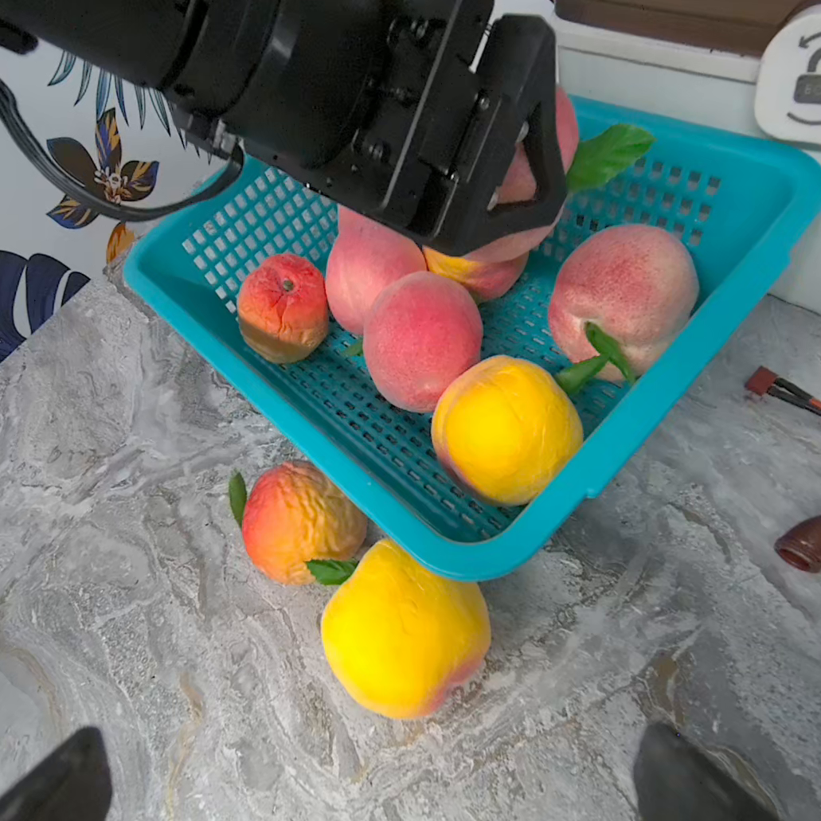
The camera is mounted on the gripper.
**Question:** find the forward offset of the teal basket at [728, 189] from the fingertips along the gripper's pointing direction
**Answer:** The approach depth from the fingertips to the teal basket at [728, 189] is about 0.247 m.

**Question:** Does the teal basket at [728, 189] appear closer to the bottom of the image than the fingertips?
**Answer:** No.

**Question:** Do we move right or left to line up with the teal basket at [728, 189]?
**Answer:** With the gripper as reference, the teal basket at [728, 189] sits to the right.

